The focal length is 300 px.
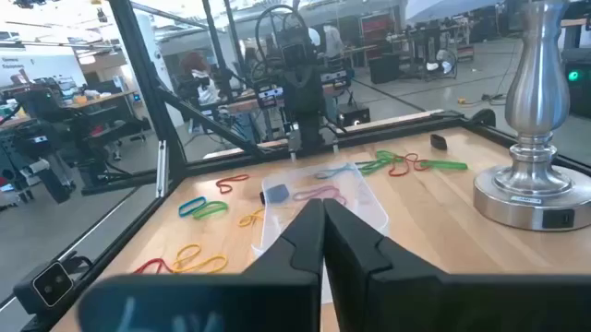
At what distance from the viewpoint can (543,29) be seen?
0.321 m

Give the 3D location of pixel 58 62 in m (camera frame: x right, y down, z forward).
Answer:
(-2.792, -1.220, 3.532)

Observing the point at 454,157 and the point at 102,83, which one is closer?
the point at 454,157

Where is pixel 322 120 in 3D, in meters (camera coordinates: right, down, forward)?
(0.070, -0.108, 0.730)

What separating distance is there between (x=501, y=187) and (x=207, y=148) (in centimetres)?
71.2

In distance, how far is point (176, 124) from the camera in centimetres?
82.1

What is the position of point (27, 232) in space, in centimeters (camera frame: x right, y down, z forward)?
(-218.6, 55.8, 244.2)

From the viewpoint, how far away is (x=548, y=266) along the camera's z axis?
0.960 ft

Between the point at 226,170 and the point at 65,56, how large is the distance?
13.200 feet

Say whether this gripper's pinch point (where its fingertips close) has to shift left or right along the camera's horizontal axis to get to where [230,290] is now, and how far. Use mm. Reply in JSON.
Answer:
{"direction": "left", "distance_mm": 18}

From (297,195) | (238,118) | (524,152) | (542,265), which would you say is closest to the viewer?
(542,265)

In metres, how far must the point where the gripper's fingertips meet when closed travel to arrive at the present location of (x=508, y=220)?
0.364

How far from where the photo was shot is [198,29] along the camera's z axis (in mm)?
3460

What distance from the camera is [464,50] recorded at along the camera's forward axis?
12.724 feet

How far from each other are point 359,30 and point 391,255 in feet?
13.581

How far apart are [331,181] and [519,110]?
0.312 metres

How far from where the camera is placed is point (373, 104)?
3.528m

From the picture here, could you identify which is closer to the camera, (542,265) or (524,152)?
(542,265)

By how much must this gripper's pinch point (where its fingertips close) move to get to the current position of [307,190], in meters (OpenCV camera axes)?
(0.014, 0.029, 0.452)

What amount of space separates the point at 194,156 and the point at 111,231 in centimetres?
33.8

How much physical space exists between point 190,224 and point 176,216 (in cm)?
5.7

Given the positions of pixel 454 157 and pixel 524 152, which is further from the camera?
pixel 454 157

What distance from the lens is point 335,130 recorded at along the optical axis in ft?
2.518

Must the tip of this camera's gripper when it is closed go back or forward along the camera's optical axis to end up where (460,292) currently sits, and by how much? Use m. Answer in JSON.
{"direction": "back", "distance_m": 0.075}

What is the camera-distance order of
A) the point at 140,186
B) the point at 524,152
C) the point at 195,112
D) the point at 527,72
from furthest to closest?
the point at 140,186 > the point at 195,112 > the point at 524,152 > the point at 527,72

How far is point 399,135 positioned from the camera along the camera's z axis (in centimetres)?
74.3

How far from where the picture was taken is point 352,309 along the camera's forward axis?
0.245 feet
